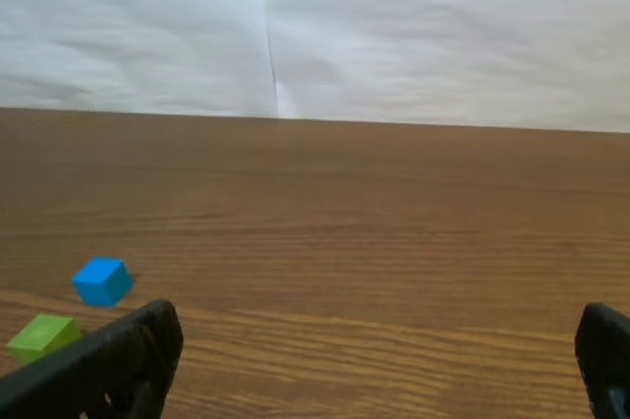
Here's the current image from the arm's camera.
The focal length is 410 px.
### Operator question: is the blue cube at 102,280 to the gripper's left in this view?
Yes.

### In this camera frame, is the green cube at 43,335 above or below where the gripper is pointing, i.e. should it move up or down?
down

### how much to nudge the hand left or right for the green cube at 43,335
Use centimeters.
22.3 to the left

### What distance is the green cube at 43,335 from the camera at? Use centimeters.
26.9

### Would a 40 cm advance of the TCP along its approach vector fall short of the blue cube at 102,280?
No.

